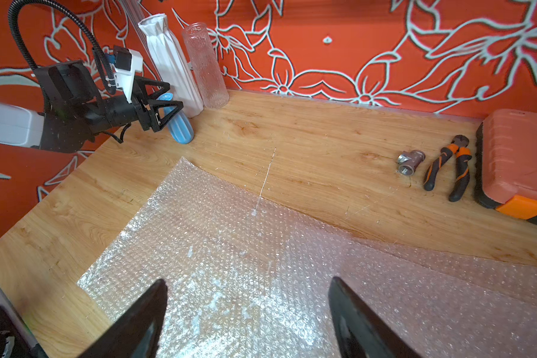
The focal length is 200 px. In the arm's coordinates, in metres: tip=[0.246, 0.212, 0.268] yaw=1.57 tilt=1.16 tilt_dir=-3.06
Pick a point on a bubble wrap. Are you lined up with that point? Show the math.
Bubble wrap: at (248, 269)
Where the gripper would land if lowered straight down: (281, 331)
Error right in the picture ≈ -0.050 m
Error up in the picture ≈ 0.081 m
Picture right, in the arm's axes = (cos(yaw), sin(yaw)) = (cos(1.57), sin(1.57)) = (0.001, 1.000)
Picture up, in the arm's axes = (-sin(yaw), cos(yaw)) = (-1.000, 0.001)
Move = error right · picture right + error up · picture up = -0.050 · (0.001, 1.000) + 0.081 · (-1.000, 0.001) = (-0.081, -0.050) m
Goal = tip + move = (0.246, 0.212) + (-0.081, -0.050) = (0.165, 0.162) m
Length of the move = √((-0.081)² + (-0.050)²) = 0.095 m
Lined up (within 0.02 m)? 0.095 ≥ 0.02, so no
